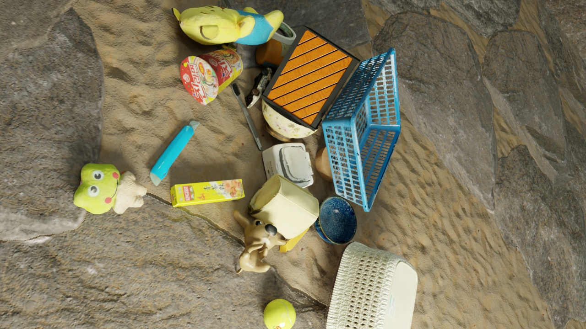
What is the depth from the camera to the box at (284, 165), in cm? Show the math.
Edges: (263, 164), (311, 164)
Physical size across the view ≈ 10.9 cm
Size in the image = 311 − 263 = 48 px
Focal length ≈ 420 px
Depth = focal length × physical size / size in the image = 420 × 10.9 / 48 = 95.4 cm
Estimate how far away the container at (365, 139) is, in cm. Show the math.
Edges: (391, 47), (336, 194)
Physical size across the view ≈ 38.1 cm
Size in the image = √((391 − 336)² + (194 − 47)²) = 157 px
Depth = focal length × physical size / size in the image = 420 × 38.1 / 157 = 101.9 cm
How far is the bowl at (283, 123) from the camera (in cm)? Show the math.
Edges: (261, 100), (317, 130)
Physical size across the view ≈ 14.5 cm
Size in the image = √((317 − 261)² + (130 − 100)²) = 64 px
Depth = focal length × physical size / size in the image = 420 × 14.5 / 64 = 95.2 cm
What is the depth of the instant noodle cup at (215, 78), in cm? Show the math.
Edges: (187, 92), (234, 47)
Physical size across the view ≈ 13.9 cm
Size in the image = √((234 − 187)² + (92 − 47)²) = 65 px
Depth = focal length × physical size / size in the image = 420 × 13.9 / 65 = 89.8 cm
